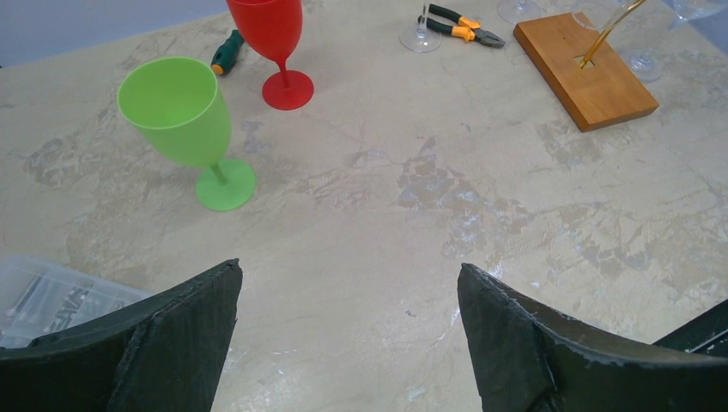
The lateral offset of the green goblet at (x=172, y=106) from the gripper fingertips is 18.8 cm left.
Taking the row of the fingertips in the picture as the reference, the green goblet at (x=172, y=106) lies above it.
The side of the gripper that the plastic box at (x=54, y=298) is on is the left.
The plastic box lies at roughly 36.9 cm from the camera.
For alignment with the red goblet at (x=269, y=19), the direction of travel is left.
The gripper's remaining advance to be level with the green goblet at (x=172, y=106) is 24.0 cm.
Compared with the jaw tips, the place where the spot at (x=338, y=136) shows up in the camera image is higher.
